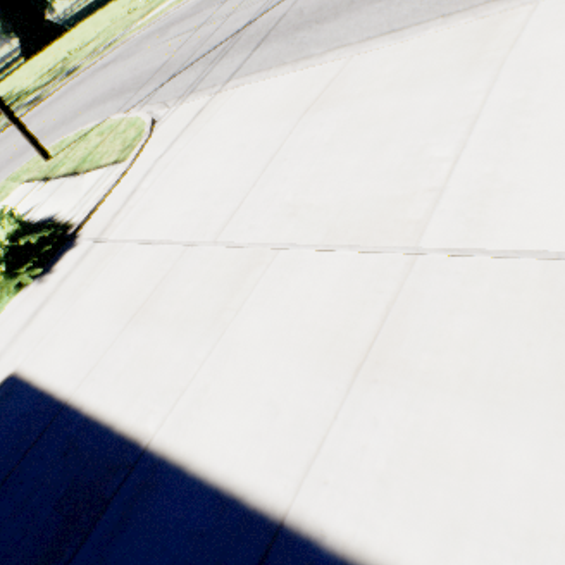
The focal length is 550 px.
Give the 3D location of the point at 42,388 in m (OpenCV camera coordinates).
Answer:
(-2.24, 0.96, 5.04)

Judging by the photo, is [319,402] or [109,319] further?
[109,319]

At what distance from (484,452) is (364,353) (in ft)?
2.96

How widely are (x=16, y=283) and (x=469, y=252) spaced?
18.8ft

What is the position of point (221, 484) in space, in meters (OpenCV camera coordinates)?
(-0.37, 1.14, 3.33)

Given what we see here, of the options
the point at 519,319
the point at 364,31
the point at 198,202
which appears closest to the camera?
the point at 519,319

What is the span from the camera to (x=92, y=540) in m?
3.51

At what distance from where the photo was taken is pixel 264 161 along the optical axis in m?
5.88

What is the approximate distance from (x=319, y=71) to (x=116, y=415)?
4.94m

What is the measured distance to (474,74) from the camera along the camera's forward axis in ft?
16.0

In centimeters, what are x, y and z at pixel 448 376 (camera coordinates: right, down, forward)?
(84, 46, 310)

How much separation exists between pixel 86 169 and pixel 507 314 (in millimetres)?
7861

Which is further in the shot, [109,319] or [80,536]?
[109,319]

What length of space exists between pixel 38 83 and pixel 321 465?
28364mm

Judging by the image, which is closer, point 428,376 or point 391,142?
point 428,376

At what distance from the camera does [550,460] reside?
102 inches

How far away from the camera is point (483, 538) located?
2.52 metres

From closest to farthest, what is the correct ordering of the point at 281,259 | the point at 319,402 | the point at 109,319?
1. the point at 319,402
2. the point at 281,259
3. the point at 109,319

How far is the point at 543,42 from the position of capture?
15.4ft

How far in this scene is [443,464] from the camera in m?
2.80

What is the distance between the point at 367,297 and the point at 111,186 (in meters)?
5.33

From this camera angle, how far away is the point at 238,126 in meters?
6.98

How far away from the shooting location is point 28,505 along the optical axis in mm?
4021
